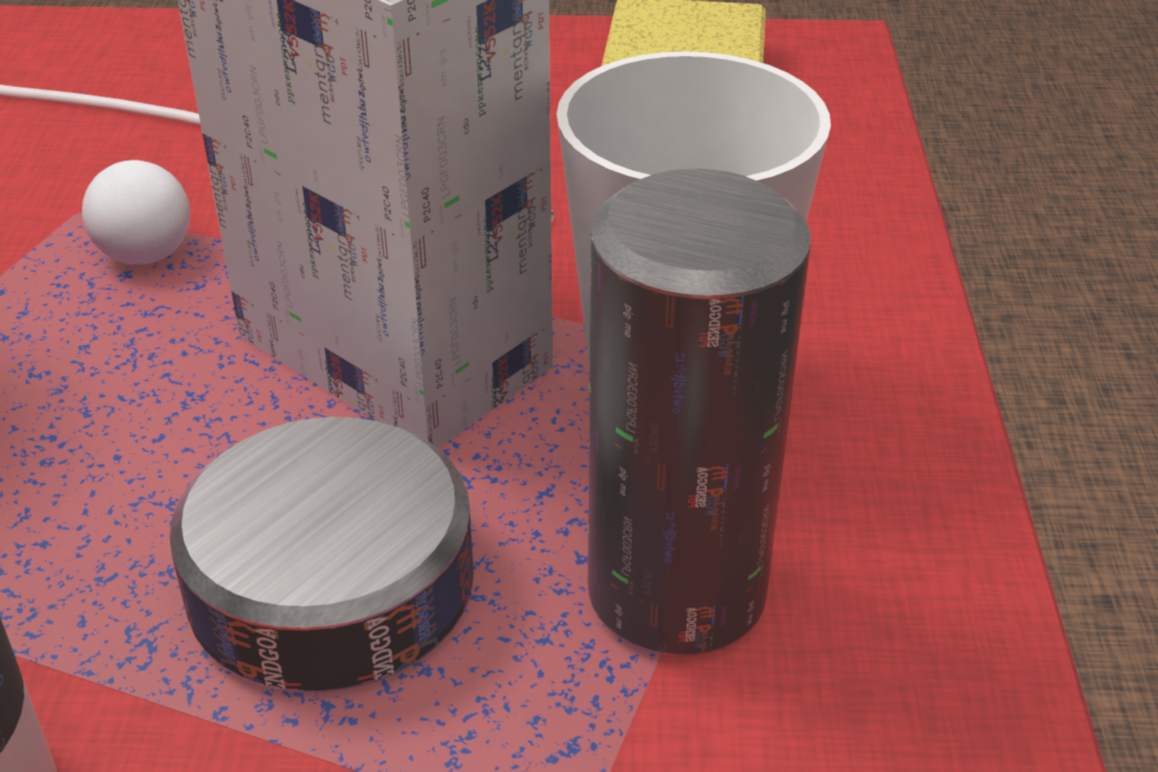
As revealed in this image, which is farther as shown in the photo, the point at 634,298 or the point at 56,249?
the point at 56,249

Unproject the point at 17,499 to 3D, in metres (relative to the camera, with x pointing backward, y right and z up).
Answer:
(-0.467, -0.180, -0.036)

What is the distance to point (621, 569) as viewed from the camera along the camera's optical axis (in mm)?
400

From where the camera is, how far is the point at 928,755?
0.392 meters

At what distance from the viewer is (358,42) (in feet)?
1.309

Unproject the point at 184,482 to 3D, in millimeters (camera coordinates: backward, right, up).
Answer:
(-473, -128, -31)

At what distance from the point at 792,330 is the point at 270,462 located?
165 millimetres

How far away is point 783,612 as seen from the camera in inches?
16.97

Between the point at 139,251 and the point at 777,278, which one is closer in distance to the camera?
the point at 777,278

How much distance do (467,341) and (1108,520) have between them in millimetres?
1371

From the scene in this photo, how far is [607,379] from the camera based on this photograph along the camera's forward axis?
0.364m

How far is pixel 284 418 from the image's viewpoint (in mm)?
498

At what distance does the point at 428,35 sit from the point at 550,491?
0.152m

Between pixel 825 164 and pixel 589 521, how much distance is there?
0.277m

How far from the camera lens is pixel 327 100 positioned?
42.2cm

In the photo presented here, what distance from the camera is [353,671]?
0.399 meters

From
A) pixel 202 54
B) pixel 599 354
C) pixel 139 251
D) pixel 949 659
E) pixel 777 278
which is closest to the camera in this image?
pixel 777 278

